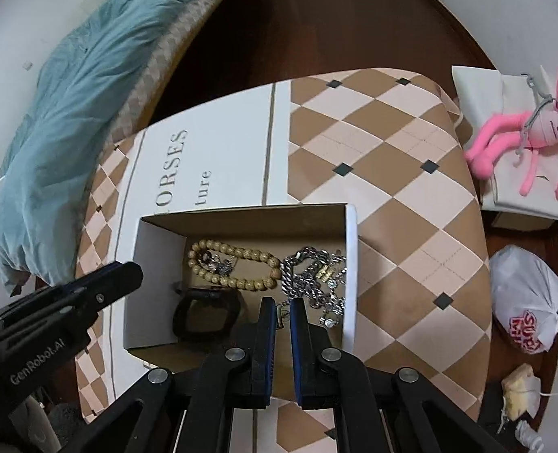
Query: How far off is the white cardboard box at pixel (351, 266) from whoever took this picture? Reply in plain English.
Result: Maybe 5.0 inches.
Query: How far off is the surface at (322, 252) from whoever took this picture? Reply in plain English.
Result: Maybe 7.9 inches.
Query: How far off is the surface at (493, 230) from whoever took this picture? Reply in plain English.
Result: Maybe 19.3 inches.
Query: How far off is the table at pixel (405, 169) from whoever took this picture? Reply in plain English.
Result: Maybe 7.9 inches.
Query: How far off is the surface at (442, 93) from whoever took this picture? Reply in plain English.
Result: Maybe 9.3 inches.
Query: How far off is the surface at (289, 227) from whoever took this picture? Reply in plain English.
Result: Maybe 7.4 inches.
